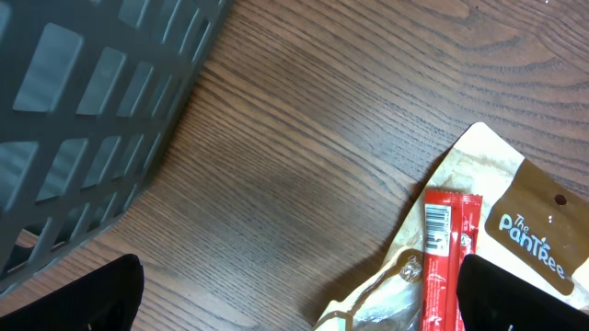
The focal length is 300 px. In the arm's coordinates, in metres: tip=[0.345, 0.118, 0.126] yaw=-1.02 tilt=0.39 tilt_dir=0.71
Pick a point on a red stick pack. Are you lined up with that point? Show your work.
Red stick pack: at (453, 207)
Going straight down, the gripper lands at: (306, 199)
Offset right in the picture ≈ 0.096 m
Offset up in the picture ≈ 0.001 m
Picture right, in the arm's axes = (cos(yaw), sin(yaw)) = (cos(-1.02), sin(-1.02)) = (0.523, -0.852)
Picture up, in the arm's axes = (-sin(yaw), cos(yaw)) = (0.852, 0.523)
Move = offset right · picture right + offset up · picture up = 0.096 · (0.523, -0.852) + 0.001 · (0.852, 0.523) = (0.051, -0.081) m
Target = tip + move = (0.345, 0.118) + (0.051, -0.081) = (0.396, 0.037) m
Length of the move = √(0.051² + (-0.081)²) = 0.096 m
Lined up (within 0.02 m)? 0.096 ≥ 0.02, so no
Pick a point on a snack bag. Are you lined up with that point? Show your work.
Snack bag: at (532, 238)
Going straight down, the gripper lands at: (306, 199)
Offset right in the picture ≈ 0.151 m
Offset up in the picture ≈ -0.020 m
Picture right, in the arm's axes = (cos(yaw), sin(yaw)) = (cos(-1.02), sin(-1.02)) = (0.523, -0.852)
Picture up, in the arm's axes = (-sin(yaw), cos(yaw)) = (0.852, 0.523)
Move = offset right · picture right + offset up · picture up = 0.151 · (0.523, -0.852) + (-0.020) · (0.852, 0.523) = (0.062, -0.139) m
Target = tip + move = (0.345, 0.118) + (0.062, -0.139) = (0.407, -0.021) m
Length of the move = √(0.062² + (-0.139)²) = 0.152 m
Lined up (within 0.02 m)? 0.152 ≥ 0.02, so no
